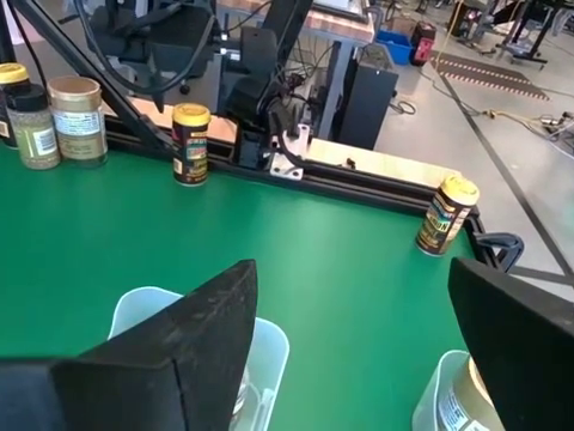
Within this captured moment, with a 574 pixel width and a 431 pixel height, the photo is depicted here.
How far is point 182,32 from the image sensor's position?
0.36 metres

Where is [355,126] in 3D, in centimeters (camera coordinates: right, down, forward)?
(40.7, -52.4, 226.9)

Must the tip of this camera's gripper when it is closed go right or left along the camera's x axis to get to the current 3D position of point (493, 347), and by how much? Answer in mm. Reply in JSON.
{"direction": "right", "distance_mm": 27}

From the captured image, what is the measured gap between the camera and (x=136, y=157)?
0.61 meters

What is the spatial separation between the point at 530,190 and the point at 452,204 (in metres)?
2.47

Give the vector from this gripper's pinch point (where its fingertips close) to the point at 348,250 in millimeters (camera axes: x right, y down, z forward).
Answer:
(66, 30, 414)

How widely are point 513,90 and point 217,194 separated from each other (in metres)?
4.81

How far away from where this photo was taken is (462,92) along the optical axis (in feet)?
12.71

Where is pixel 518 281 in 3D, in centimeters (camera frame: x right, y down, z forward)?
(5.2, 1.5, 8.4)

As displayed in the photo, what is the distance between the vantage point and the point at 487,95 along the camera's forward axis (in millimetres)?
3995

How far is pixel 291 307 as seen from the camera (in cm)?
43.5

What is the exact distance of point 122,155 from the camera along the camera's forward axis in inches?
23.88

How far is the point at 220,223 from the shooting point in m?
0.52

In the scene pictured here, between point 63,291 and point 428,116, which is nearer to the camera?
point 63,291

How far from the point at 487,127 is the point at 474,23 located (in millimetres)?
2649

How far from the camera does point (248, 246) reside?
50.0 cm

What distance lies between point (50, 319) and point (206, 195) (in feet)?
0.82

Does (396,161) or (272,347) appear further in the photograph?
(396,161)

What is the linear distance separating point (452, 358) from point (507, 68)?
5.66m

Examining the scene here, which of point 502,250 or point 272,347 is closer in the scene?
point 272,347

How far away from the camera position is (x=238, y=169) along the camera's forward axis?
1.994 ft

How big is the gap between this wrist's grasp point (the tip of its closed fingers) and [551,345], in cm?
5.3

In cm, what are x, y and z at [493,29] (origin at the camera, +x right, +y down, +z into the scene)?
(288.5, -260.2, 521.4)

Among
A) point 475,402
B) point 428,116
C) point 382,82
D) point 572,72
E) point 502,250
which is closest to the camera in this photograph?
point 475,402

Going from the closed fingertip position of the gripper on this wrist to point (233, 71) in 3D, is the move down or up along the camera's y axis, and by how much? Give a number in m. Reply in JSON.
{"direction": "up", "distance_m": 0.185}

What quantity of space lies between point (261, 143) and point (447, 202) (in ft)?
0.91

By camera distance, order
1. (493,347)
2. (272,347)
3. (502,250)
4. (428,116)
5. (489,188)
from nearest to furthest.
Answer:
(493,347)
(272,347)
(502,250)
(489,188)
(428,116)
